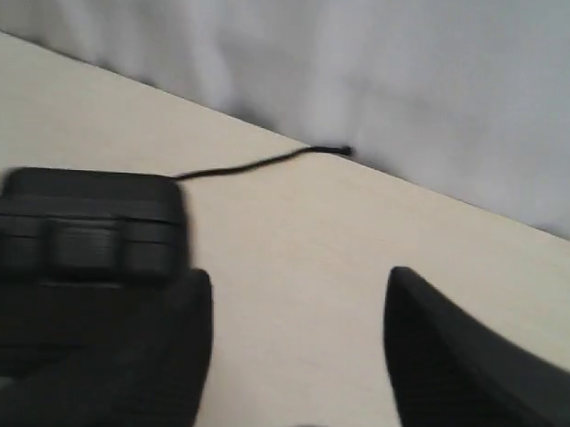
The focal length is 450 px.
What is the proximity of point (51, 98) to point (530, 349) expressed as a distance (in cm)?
66.6

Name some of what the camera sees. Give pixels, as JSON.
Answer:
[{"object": "case", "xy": [84, 222]}]

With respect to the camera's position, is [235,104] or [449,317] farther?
[235,104]

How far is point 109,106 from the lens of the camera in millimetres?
639

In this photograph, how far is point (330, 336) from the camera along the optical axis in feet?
1.455

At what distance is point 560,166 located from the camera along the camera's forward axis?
19.41 inches

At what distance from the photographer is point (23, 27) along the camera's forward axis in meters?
0.676

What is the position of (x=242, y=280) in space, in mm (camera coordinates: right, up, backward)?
(-44, -69, -473)

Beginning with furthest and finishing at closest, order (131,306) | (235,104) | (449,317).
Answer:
(235,104) → (131,306) → (449,317)

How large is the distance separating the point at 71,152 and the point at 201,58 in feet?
0.668

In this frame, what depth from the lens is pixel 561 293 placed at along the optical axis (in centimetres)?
53.1

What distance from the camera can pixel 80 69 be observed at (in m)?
0.690

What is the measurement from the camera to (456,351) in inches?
3.03

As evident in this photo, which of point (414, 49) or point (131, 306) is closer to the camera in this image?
point (131, 306)

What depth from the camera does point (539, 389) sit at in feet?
0.208

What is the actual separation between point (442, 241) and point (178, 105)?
41.8cm

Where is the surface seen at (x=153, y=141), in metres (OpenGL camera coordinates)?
(-0.177, 0.097, -0.602)

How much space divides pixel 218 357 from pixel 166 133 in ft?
1.098
